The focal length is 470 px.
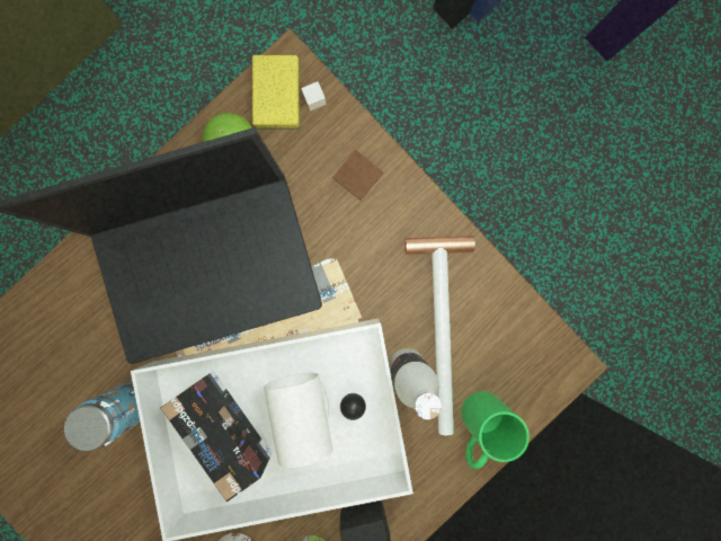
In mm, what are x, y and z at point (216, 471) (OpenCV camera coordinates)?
(-208, 291, 678)

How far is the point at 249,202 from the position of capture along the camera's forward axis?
761 mm

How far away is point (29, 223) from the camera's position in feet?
5.518

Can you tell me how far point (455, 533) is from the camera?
1.119 m

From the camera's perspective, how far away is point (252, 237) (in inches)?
29.97

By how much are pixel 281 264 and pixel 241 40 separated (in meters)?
1.275

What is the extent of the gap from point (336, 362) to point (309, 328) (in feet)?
0.235

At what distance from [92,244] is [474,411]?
0.664 metres

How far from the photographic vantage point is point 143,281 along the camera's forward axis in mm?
760

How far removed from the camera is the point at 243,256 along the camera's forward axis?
761mm

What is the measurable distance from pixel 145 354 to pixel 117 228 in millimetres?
210

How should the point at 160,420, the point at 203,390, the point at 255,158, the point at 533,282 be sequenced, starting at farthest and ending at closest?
the point at 533,282 → the point at 160,420 → the point at 203,390 → the point at 255,158

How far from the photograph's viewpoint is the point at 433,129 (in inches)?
66.72

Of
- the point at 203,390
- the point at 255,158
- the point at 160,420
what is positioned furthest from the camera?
the point at 160,420

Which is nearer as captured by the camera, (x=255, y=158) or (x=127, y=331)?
(x=255, y=158)

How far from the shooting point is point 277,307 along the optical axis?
0.762m

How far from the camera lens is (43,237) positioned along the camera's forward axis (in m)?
1.682

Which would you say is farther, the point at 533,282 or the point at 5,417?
the point at 533,282

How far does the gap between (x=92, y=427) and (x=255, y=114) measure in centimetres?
51.5

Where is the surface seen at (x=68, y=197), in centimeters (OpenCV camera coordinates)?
(-36.8, -9.1, 58.8)

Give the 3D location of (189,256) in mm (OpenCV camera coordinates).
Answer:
(-278, -23, 761)

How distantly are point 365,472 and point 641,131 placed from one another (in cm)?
161.0

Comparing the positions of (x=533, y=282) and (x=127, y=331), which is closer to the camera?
(x=127, y=331)
